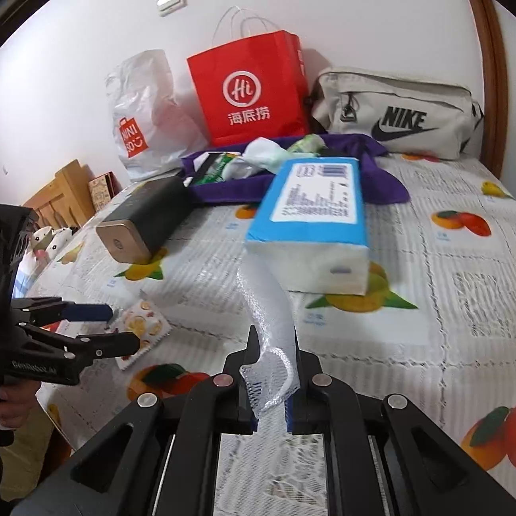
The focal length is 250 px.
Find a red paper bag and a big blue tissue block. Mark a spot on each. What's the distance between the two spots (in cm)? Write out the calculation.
Red paper bag: at (250, 83), depth ≈ 39.4 cm
Big blue tissue block: at (307, 230), depth ≈ 16.8 cm
Difference across the image ≈ 36.2 cm
Depth difference = 39.4 − 16.8 = 22.6 cm
Straight-line distance = √(difference across the image² + depth difference²) = √(36.2² + 22.6²) = 42.7 cm
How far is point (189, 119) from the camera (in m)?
0.49
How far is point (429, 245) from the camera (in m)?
0.21
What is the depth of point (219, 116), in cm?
46.7
